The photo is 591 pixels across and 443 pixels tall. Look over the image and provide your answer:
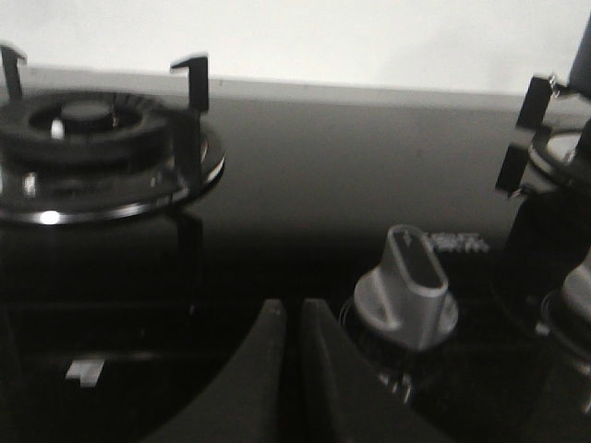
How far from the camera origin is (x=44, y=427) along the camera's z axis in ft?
0.50

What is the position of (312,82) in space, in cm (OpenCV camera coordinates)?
(2.1, -15.0, 56.9)

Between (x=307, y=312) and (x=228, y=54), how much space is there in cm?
48.9

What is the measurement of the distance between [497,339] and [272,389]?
0.535ft

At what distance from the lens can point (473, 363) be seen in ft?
0.62

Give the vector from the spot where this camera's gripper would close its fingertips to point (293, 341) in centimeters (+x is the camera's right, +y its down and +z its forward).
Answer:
(-0.1, 2.5, 7.6)

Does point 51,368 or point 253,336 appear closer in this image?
point 253,336

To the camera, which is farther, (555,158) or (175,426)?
(555,158)

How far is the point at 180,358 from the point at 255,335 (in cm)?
10.3

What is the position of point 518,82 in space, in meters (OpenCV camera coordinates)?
(0.289, -0.157, 0.598)

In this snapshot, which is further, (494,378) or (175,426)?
(494,378)

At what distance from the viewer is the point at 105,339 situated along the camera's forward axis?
18.7cm

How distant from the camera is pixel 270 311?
10.3 centimetres

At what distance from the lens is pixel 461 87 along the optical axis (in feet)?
1.96

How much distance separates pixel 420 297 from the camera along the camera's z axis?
0.17m

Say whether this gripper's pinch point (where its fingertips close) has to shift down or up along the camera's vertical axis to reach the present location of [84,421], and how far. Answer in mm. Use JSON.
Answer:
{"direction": "down", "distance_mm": 40}

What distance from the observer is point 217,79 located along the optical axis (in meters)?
0.55

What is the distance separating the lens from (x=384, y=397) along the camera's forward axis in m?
0.07

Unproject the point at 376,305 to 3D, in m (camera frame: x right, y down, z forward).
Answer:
(0.033, 0.043, 0.190)

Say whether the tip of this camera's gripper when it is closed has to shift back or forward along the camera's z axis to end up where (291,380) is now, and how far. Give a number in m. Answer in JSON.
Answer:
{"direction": "forward", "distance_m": 0.060}

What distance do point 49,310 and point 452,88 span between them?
0.54 metres

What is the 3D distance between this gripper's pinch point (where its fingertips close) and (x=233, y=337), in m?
0.08

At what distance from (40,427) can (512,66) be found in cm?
61.8

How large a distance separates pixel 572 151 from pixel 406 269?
0.29 meters

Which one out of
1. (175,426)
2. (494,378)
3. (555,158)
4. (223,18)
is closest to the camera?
(175,426)

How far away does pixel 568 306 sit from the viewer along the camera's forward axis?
21.8cm

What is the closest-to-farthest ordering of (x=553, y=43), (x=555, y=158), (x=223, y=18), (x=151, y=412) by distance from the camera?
1. (x=151, y=412)
2. (x=555, y=158)
3. (x=223, y=18)
4. (x=553, y=43)
